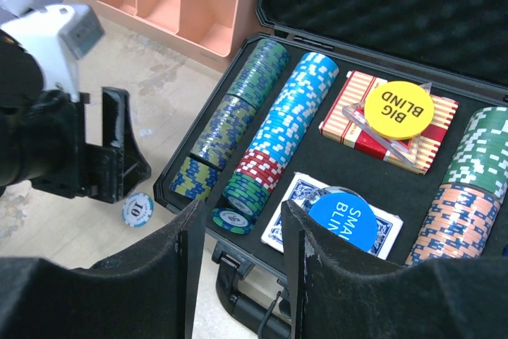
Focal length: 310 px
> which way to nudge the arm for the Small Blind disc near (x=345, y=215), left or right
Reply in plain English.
Right, no doubt.
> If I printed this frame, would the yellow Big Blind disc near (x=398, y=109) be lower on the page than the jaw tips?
No.
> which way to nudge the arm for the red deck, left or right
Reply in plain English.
Right, no doubt.
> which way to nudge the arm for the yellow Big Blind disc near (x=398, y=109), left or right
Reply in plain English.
Right, no doubt.
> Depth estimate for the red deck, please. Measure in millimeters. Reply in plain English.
255 mm or so.
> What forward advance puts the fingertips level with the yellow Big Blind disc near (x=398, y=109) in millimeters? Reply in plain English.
It's 104 mm.
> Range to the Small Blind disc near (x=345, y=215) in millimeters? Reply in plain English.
Close to 223 mm.
